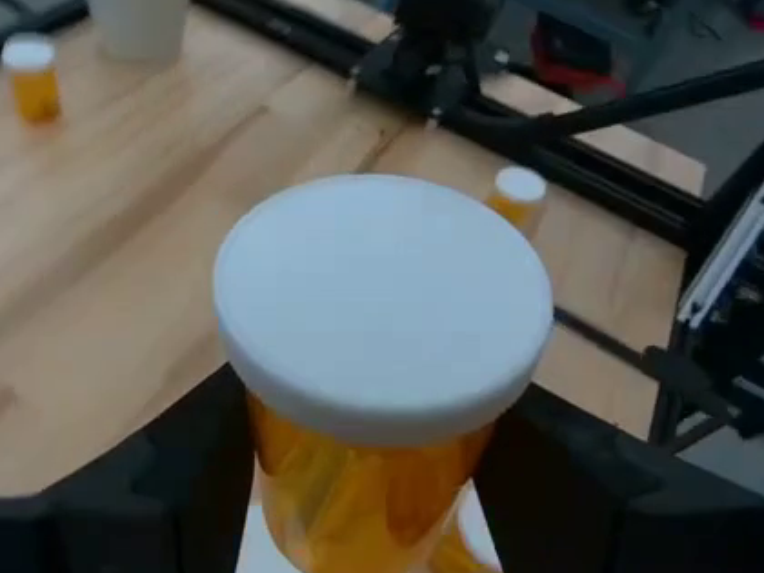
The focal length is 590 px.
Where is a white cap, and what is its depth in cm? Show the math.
Position in the image: (384, 290)
Endpoints: (217, 310), (550, 310)
Size in the image = 550 - 217 = 333 px
Actual size ~ 4.4 cm
Distance from the camera = focal length * actual size / size in the image = 590 * 4.4 / 333 = 7.8 cm
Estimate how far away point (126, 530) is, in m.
0.047
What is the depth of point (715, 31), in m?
3.172
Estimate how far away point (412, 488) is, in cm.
8.2
